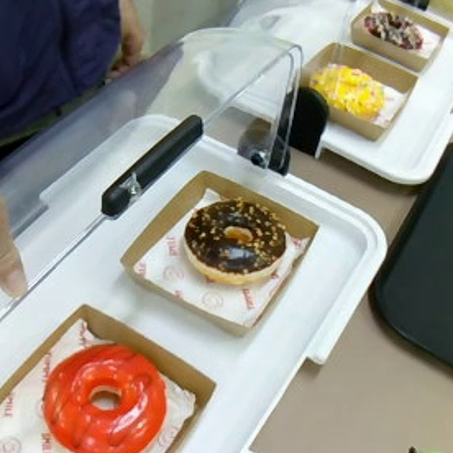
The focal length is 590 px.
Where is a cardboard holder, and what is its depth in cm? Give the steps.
Pixel: (301, 228)
Edge pixels: (156, 216), (288, 286)
Size in pixels = √((288 - 156)² + (286 - 216)²) = 149 px
Actual size ≈ 13.7 cm
Depth = focal length · actual size / size in pixels = 590 · 13.7 / 149 = 54.2 cm
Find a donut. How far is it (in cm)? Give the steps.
Pixel: (96, 434)
Edge pixels: (43, 403), (164, 403)
Size in pixels = 164 - 43 = 121 px
Actual size ≈ 8.9 cm
Depth = focal length · actual size / size in pixels = 590 · 8.9 / 121 = 43.4 cm
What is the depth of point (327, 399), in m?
0.483
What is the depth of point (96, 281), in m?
0.525
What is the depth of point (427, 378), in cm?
50.2
